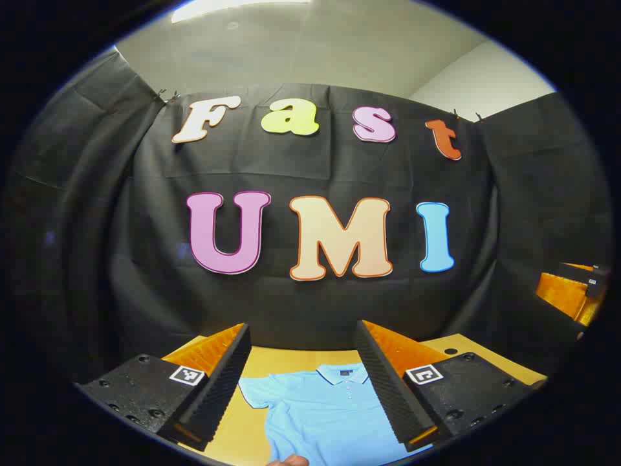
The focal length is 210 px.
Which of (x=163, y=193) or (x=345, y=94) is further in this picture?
(x=345, y=94)

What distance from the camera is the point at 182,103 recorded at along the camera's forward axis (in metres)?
0.758

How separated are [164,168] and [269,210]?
54.0 cm

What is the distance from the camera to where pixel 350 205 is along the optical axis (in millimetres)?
683

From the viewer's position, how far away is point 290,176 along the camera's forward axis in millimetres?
697

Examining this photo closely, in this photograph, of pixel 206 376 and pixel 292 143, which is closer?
pixel 206 376

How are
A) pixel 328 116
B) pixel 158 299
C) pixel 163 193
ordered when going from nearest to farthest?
pixel 158 299
pixel 163 193
pixel 328 116

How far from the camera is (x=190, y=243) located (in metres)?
0.635

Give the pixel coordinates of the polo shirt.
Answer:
(325, 414)

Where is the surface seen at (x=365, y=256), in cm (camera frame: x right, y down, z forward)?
(17.6, 8.5, 64.3)

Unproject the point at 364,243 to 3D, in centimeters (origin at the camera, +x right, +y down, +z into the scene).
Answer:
(17.5, 3.9, 65.1)

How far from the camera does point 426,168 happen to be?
0.706 meters

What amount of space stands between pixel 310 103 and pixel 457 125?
78.8 centimetres

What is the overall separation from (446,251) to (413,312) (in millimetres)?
280

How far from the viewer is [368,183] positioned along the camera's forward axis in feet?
2.306

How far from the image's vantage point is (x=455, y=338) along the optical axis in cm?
56.5

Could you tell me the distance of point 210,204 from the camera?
65.4 cm

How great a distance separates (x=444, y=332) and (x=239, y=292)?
819mm

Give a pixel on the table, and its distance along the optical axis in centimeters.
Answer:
[286,359], 55.4 centimeters
